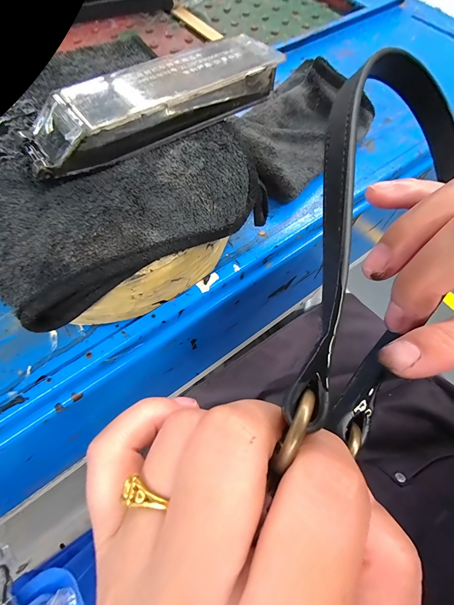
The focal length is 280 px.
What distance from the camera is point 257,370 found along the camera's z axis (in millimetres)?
445

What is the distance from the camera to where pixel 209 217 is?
5.73 inches

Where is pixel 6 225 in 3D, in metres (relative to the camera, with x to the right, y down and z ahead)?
(-0.106, -0.037, 0.136)

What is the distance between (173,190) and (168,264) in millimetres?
37

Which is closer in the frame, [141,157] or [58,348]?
[141,157]

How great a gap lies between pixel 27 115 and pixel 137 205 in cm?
10.1

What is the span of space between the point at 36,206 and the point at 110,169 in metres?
0.040

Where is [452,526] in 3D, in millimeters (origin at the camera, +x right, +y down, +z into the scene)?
(153, 152, 192)

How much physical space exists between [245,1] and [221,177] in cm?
45.8

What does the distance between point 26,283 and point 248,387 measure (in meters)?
0.377

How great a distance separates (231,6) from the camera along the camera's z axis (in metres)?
0.408

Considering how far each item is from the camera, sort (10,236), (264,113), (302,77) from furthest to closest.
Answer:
(302,77) > (264,113) > (10,236)

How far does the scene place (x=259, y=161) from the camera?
212 mm

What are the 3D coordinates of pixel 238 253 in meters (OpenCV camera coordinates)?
(0.008, -0.036, 0.209)

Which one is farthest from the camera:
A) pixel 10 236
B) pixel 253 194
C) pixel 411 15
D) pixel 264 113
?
pixel 411 15

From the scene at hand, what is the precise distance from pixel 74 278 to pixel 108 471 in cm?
7.9

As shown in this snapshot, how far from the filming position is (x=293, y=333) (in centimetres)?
45.5

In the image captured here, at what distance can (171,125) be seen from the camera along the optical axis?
0.493 ft

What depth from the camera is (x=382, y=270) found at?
11.0 centimetres

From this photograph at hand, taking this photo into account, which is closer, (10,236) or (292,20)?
(10,236)

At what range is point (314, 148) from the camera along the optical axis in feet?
0.744

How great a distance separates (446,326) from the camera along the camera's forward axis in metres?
0.092

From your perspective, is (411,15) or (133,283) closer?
(133,283)
